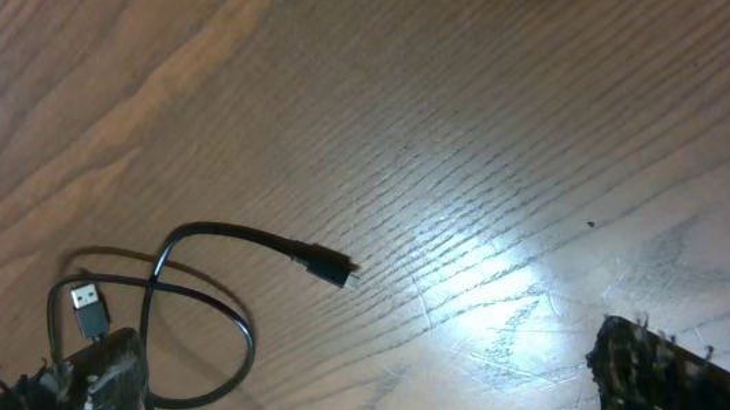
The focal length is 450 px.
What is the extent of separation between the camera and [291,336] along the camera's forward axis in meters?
0.251

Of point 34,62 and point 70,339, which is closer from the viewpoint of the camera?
point 34,62

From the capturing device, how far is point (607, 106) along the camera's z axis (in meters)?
0.183

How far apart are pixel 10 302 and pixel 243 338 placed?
15.7 cm

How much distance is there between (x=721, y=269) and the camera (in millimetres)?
200

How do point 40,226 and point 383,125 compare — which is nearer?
point 383,125

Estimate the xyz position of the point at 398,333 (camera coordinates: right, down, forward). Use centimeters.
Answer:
(1.8, 7.0, 23.9)

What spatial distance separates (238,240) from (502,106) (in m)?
0.146

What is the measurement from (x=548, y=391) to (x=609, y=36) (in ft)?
0.584

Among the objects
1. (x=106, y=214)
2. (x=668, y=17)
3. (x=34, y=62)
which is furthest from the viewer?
(x=106, y=214)

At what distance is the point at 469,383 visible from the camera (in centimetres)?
24.4

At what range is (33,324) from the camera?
11.05 inches

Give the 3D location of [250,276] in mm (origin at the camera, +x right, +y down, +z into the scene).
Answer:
(-62, 39, 241)

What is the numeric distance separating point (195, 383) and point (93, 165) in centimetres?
14.6

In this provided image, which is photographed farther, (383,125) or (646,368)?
(383,125)

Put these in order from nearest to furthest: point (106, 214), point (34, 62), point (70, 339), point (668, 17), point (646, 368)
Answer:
1. point (646, 368)
2. point (668, 17)
3. point (34, 62)
4. point (106, 214)
5. point (70, 339)

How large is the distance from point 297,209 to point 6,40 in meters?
0.163

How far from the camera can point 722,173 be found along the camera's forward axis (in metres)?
0.185

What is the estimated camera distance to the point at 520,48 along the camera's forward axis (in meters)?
0.180

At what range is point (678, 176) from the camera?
0.188 meters

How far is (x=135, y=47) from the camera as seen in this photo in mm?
204

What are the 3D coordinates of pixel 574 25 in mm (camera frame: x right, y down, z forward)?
(81, -70, 174)

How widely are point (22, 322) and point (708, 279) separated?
15.30 inches
